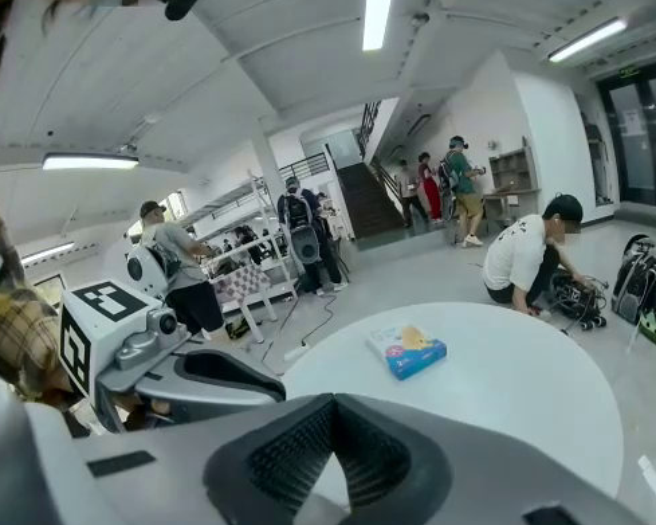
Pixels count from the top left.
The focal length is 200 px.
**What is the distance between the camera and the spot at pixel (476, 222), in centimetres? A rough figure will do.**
276 cm

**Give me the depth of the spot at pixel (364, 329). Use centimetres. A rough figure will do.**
41 cm

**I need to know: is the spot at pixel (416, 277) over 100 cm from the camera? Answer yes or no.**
yes

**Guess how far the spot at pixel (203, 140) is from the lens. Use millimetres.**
2765 mm

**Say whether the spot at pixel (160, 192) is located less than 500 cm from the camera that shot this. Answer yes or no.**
yes

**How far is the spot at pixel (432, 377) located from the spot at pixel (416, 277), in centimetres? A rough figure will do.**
235 cm

